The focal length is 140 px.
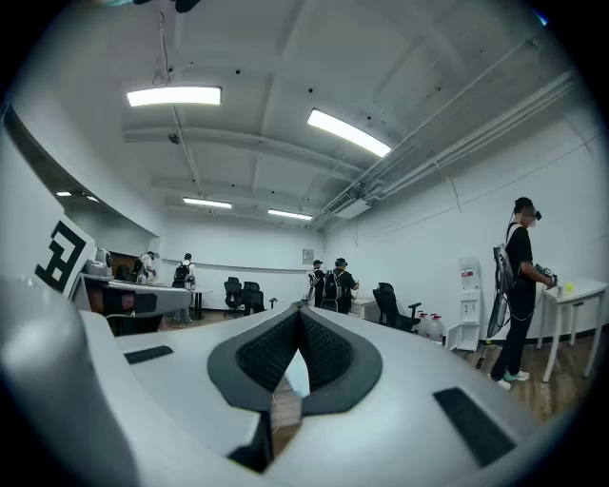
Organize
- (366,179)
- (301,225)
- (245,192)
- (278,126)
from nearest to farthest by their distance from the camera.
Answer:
(278,126) → (366,179) → (245,192) → (301,225)

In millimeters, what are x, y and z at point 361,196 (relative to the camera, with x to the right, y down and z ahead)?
(1311, -967, 3041)

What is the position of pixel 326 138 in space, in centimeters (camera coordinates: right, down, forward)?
(43.0, -181.0, 225.4)

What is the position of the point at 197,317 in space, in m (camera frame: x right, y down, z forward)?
(-2.677, 1.984, 2.909)

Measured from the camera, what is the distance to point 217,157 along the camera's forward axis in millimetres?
2462

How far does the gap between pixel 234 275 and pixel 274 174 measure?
10.378 feet

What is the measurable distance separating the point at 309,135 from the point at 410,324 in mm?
3452

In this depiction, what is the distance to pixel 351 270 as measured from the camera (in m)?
3.922

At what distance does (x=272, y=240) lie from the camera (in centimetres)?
479.1

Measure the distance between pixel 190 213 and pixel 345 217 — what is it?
482.1 centimetres

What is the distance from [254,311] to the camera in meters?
2.450

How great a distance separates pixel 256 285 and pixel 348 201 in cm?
261.7

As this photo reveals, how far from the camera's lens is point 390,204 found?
294.7cm

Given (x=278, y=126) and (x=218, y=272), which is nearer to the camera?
(x=278, y=126)

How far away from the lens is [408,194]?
2509 mm

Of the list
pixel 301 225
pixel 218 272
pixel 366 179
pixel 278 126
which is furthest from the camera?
pixel 301 225

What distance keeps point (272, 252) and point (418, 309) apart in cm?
416.7

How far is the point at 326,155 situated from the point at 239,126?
1.652 meters

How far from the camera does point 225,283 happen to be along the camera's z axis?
11.562 ft

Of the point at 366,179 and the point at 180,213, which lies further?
the point at 180,213

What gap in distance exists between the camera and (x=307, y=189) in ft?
11.974

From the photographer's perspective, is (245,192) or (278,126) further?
(245,192)

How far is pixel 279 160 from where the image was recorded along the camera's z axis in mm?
2473
